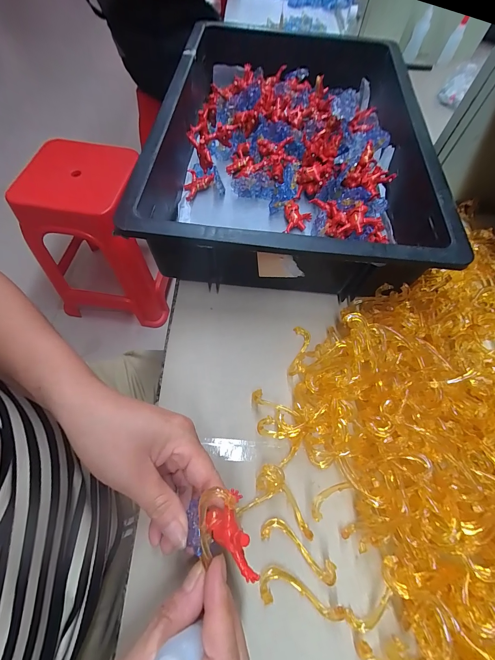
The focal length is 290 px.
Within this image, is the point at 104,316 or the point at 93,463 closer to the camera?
the point at 93,463

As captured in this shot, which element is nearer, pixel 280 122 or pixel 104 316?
pixel 280 122

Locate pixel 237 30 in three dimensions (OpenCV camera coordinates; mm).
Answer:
(-16, -484, 467)

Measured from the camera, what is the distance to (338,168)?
382 millimetres

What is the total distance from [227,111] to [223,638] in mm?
562

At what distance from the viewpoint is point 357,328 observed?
10.37 inches

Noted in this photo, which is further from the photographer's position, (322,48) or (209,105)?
(322,48)

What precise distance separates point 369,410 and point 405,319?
9.5 centimetres

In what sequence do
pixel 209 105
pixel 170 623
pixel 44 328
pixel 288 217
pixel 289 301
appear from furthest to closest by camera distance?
pixel 209 105, pixel 288 217, pixel 289 301, pixel 44 328, pixel 170 623

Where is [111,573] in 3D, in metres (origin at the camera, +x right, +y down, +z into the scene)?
(-0.123, 0.221, 0.262)

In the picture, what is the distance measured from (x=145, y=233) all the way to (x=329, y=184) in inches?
9.82

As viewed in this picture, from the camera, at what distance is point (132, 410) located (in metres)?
0.204

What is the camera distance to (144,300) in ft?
3.365

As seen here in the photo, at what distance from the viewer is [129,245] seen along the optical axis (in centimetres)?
83.0

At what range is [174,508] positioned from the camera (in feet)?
0.633

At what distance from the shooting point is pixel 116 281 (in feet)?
4.657

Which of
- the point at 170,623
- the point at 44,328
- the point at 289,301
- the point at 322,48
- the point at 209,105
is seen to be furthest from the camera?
the point at 322,48

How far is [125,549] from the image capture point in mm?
274

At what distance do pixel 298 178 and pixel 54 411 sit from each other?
0.364 m

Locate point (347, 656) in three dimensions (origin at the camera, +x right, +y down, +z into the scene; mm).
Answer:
(69, 225, 199)

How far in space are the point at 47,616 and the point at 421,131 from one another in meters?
0.582

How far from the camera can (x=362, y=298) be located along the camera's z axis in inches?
12.29
